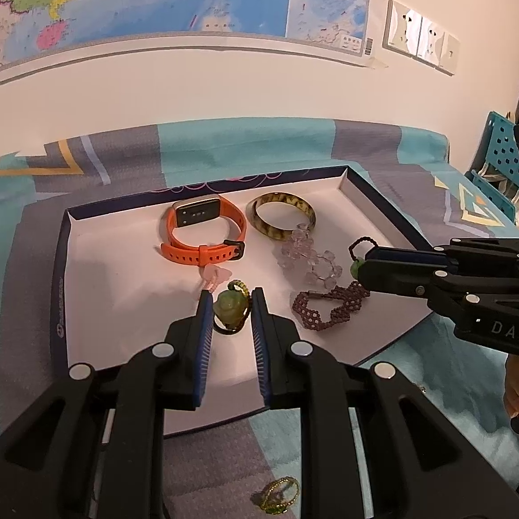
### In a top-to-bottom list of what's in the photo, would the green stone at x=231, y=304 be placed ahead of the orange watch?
no

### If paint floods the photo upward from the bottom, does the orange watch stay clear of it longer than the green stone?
yes

